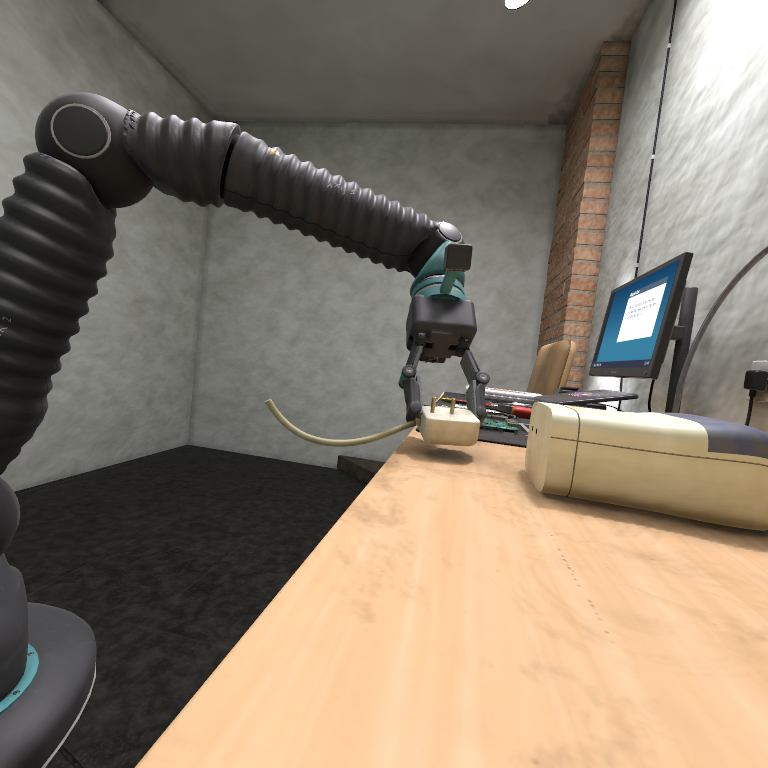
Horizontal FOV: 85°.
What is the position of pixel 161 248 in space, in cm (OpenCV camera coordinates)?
(-148.3, -90.3, 280.1)

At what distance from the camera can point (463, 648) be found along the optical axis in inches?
5.03

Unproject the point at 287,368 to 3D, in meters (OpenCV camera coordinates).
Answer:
(-0.725, -0.117, 3.158)

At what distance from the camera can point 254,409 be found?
3.218 meters

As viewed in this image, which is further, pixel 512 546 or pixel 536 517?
pixel 536 517

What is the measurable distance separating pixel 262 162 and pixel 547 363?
136.2 cm

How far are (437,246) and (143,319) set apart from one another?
275.6 centimetres

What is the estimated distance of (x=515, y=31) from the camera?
2049mm

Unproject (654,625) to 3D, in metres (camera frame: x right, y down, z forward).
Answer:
(0.098, 0.087, 0.152)

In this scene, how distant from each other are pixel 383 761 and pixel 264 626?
53 mm

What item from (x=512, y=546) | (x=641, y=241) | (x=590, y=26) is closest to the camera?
(x=512, y=546)

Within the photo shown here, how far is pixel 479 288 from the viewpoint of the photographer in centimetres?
288.4

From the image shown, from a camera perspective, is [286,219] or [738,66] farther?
[738,66]

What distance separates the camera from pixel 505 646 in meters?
0.131

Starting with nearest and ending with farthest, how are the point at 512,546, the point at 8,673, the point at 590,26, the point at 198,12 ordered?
the point at 512,546
the point at 8,673
the point at 590,26
the point at 198,12

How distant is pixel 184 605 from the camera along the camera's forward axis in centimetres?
132.1

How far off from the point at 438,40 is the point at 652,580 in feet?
8.897

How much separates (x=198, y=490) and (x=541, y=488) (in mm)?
2396

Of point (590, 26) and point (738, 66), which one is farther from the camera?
point (590, 26)

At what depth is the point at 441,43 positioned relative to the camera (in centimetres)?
217.8

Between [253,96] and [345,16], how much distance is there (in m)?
1.027

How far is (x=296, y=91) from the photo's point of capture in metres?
2.720

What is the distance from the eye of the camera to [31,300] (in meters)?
0.401
